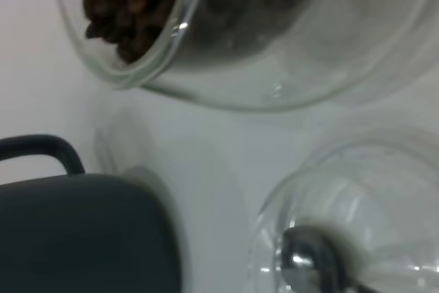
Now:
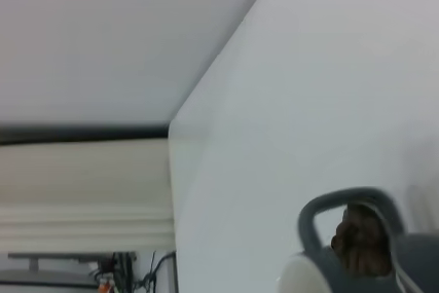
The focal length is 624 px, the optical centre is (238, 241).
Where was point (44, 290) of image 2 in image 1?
out of view
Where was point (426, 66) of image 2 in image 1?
hidden
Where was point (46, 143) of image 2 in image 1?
out of view
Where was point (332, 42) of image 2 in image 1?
[23, 2]
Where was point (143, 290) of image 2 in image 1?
out of view
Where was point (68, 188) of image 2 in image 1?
out of view
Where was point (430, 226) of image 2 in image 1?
[115, 173]
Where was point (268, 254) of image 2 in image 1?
out of view
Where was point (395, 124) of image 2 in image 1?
[78, 76]
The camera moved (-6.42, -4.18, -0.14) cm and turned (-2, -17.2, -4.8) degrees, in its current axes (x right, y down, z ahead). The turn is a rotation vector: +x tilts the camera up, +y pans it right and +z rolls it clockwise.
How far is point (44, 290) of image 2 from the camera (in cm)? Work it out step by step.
Match in image 1: out of view, so can't triangulate
Depth by eye ≈ 278.9 cm
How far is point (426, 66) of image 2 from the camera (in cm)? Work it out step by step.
Match in image 1: hidden, so can't triangulate
Depth by eye ≈ 33.5 cm
